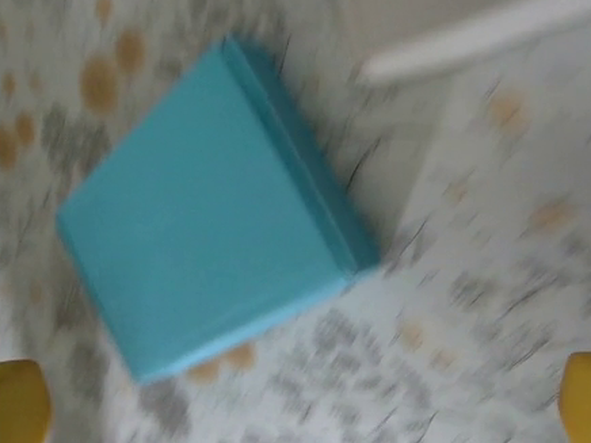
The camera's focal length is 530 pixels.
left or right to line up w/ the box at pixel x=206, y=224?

left

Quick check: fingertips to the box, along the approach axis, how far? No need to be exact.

18 cm

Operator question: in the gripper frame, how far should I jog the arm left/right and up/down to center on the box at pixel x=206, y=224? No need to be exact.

left by 5 cm, down by 7 cm

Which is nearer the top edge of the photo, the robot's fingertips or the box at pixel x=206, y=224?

the box at pixel x=206, y=224

